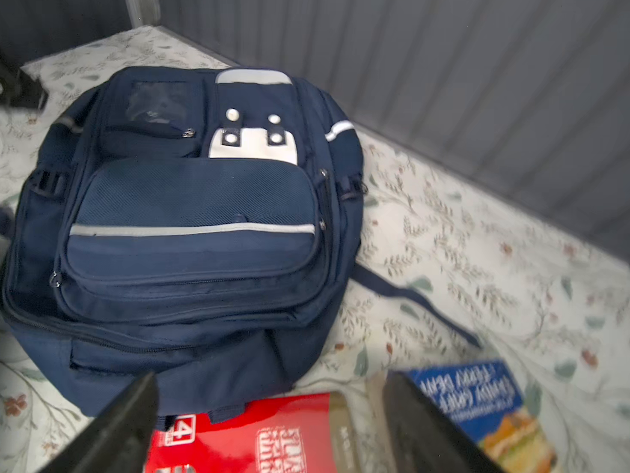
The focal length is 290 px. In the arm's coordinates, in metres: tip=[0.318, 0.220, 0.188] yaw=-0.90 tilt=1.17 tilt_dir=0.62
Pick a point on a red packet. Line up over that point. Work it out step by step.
Red packet: at (255, 440)
Going straight down, the gripper lands at: (243, 444)
Offset right in the image: about 0.010 m
Offset up in the image: about 0.003 m
Image right, in the arm's axes = (cos(yaw), sin(yaw)) = (cos(-0.90), sin(-0.90)) = (0.622, -0.783)
Image up, in the arm's axes = (-sin(yaw), cos(yaw)) = (0.783, 0.622)
Move = offset right * image right + offset up * image up = 0.010 * (0.622, -0.783) + 0.003 * (0.783, 0.622) = (0.009, -0.006) m
Goal = tip + move = (0.318, 0.220) + (0.009, -0.006) = (0.327, 0.214) m
Length of the move = sqrt(0.009^2 + (-0.006)^2) = 0.011 m
Lined up before the move (within 0.02 m)? 0.011 < 0.02, so yes
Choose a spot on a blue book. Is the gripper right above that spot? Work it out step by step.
Blue book: at (468, 396)
Going straight down, the gripper lands at: (243, 444)
Offset right in the image: about 0.186 m
Offset up in the image: about 0.029 m
Image right, in the arm's axes = (cos(yaw), sin(yaw)) = (cos(-0.90), sin(-0.90)) = (0.622, -0.783)
Image up, in the arm's axes = (-sin(yaw), cos(yaw)) = (0.783, 0.622)
Move = offset right * image right + offset up * image up = 0.186 * (0.622, -0.783) + 0.029 * (0.783, 0.622) = (0.138, -0.128) m
Goal = tip + move = (0.318, 0.220) + (0.138, -0.128) = (0.456, 0.092) m
Length of the move = sqrt(0.138^2 + (-0.128)^2) = 0.188 m
Lined up (within 0.02 m)? 0.188 >= 0.02, so no
